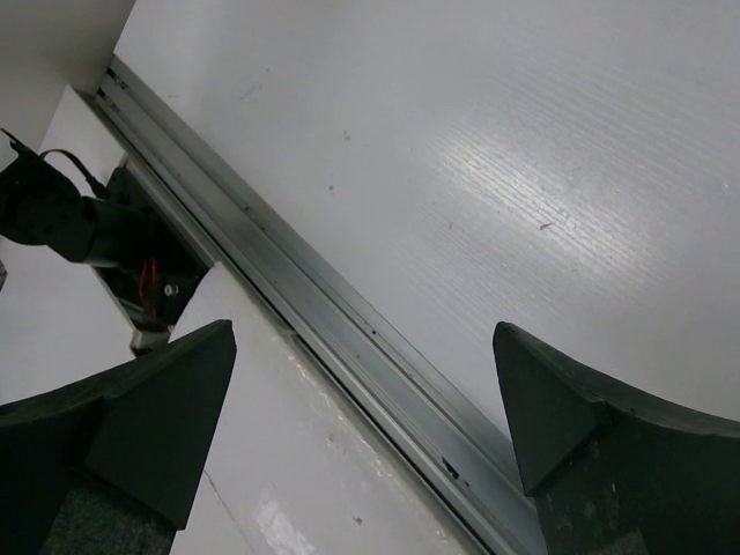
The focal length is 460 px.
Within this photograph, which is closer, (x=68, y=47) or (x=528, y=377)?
(x=528, y=377)

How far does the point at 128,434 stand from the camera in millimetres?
88

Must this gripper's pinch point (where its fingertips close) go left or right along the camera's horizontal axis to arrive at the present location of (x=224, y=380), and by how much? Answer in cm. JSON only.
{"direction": "left", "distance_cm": 4.3}

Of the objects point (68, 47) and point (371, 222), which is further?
point (68, 47)

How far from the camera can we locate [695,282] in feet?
0.72

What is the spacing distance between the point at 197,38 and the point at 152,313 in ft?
0.92

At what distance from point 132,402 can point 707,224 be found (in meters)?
0.25

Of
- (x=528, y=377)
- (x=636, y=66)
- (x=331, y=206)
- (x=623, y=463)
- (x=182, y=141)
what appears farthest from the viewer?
(x=182, y=141)

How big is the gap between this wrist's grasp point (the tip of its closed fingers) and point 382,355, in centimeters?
17.0

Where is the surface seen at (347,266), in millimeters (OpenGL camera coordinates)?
(-24, 6, -331)

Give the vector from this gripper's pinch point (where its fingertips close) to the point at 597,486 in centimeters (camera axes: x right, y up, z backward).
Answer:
(4.4, -1.8, 7.0)

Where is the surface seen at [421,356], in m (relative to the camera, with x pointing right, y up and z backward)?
(0.027, -0.053, -0.293)

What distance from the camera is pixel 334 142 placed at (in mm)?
348

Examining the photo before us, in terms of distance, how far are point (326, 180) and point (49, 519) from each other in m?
0.30

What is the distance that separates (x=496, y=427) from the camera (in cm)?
26.4

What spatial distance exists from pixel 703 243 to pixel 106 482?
0.25 meters

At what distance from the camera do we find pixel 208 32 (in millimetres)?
449

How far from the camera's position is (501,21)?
28.5cm

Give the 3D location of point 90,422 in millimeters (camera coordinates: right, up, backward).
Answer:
(-49, -25, -77)

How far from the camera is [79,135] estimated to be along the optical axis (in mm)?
556

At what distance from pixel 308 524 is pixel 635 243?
0.922 feet

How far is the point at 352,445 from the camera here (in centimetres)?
30.8

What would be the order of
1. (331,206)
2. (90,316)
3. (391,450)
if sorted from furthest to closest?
(90,316) → (331,206) → (391,450)

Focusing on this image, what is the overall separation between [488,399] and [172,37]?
486 millimetres

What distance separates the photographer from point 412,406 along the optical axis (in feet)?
0.98

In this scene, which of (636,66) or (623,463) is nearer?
(623,463)

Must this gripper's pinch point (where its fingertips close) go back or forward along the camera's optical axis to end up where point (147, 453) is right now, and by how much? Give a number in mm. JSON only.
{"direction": "back", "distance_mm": 54}
